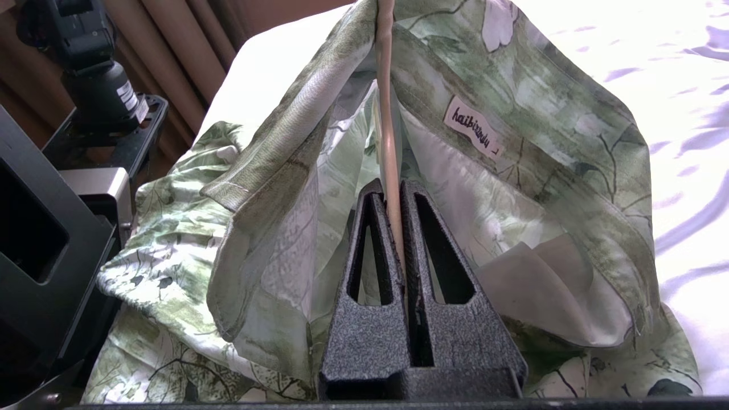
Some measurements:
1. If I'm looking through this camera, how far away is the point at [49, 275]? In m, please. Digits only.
0.363
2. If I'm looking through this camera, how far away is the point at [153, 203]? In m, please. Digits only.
0.462
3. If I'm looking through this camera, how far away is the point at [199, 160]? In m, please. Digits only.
0.456
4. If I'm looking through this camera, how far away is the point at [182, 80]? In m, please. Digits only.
1.346
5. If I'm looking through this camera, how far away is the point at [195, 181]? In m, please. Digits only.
0.436
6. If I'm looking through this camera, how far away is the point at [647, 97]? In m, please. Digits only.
0.354
